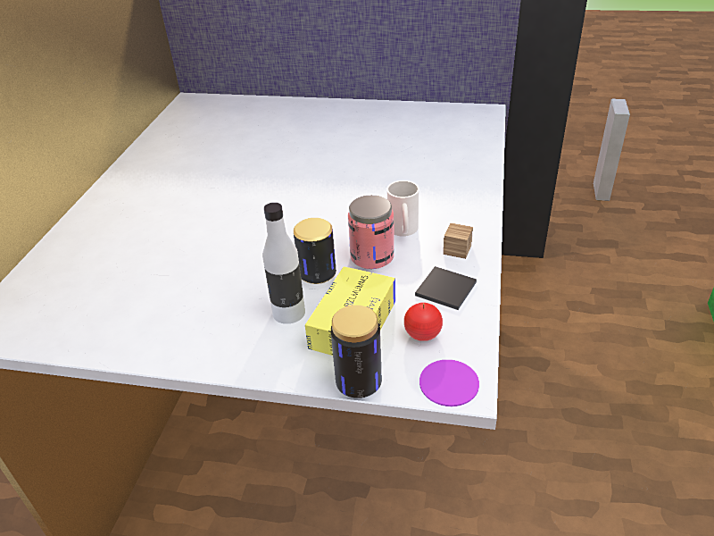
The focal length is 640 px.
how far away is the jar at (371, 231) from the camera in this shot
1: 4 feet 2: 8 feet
1
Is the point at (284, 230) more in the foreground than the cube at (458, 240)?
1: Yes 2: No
1
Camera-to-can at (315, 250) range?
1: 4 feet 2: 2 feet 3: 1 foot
1
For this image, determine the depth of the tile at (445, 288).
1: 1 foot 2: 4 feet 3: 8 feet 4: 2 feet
2
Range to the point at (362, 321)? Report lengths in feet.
3 feet.
